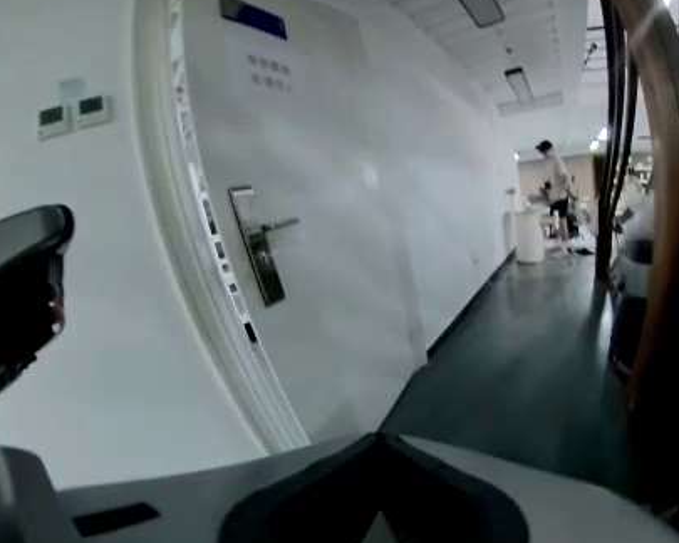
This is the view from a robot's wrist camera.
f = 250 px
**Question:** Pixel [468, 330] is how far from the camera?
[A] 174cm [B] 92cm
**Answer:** [A]

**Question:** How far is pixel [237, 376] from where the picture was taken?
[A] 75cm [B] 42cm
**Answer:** [A]

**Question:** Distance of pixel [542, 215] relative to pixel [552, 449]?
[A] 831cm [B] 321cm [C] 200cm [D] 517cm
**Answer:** [B]

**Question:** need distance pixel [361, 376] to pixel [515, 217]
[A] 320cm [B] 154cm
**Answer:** [A]

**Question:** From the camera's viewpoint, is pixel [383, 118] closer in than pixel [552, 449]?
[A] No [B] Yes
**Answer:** [A]

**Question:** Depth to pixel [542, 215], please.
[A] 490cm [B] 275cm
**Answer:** [B]

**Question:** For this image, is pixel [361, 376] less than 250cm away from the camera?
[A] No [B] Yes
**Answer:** [B]

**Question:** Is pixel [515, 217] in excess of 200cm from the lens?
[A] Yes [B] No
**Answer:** [A]

